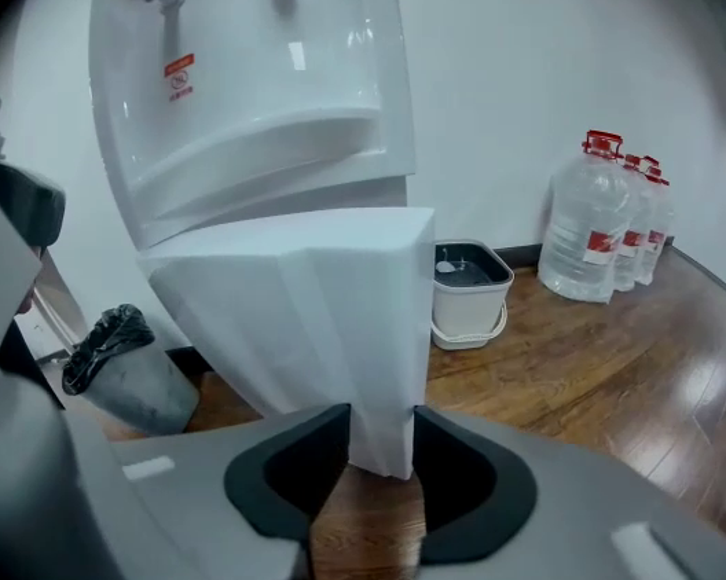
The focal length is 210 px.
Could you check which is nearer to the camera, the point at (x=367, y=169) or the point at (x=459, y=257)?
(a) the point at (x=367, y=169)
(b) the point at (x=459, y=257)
(a)

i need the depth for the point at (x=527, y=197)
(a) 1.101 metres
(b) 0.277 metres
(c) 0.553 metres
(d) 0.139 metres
(c)

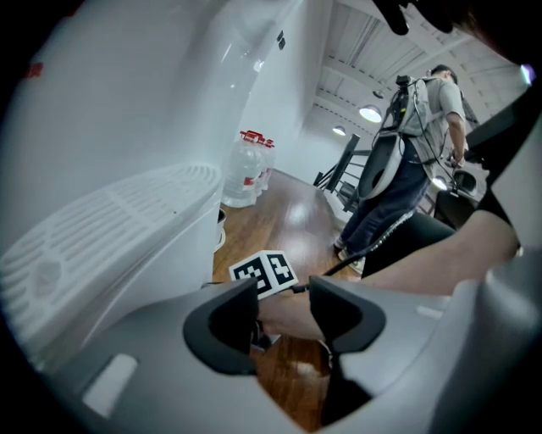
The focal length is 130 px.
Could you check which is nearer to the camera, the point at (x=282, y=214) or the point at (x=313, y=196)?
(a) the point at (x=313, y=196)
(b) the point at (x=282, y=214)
(b)

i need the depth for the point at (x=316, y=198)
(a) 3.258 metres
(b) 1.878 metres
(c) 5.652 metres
(b)

